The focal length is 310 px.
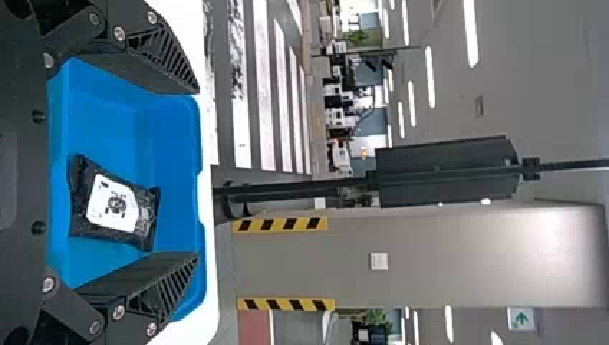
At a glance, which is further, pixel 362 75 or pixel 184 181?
pixel 362 75

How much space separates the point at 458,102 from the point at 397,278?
3691 millimetres

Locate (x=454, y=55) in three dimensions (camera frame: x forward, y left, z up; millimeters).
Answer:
(5076, -2377, 1896)

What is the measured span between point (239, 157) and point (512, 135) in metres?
2.869

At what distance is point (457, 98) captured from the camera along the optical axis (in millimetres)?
5019

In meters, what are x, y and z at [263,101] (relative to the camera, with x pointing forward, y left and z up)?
(3.630, 0.532, 0.811)

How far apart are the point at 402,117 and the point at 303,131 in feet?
10.877

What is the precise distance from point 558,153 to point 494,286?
127.9cm

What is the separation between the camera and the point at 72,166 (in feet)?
1.113

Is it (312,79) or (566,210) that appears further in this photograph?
(312,79)

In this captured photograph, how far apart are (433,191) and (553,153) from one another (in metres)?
1.724

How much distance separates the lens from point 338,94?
8217 mm

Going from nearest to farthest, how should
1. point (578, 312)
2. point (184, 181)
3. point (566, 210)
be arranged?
point (184, 181)
point (566, 210)
point (578, 312)

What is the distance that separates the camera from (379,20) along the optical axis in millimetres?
8616

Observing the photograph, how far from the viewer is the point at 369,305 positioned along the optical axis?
2359mm

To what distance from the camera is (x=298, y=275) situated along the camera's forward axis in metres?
2.459

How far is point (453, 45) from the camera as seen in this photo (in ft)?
16.755

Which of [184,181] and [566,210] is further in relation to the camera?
[566,210]

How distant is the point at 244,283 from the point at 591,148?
2.766m

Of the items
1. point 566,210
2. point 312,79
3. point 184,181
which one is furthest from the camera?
point 312,79

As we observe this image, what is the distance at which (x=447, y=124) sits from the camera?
5688 mm

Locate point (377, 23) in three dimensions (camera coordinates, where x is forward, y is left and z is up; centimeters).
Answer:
(862.3, -187.9, 409.3)

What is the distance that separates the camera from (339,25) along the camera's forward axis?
28.659 feet
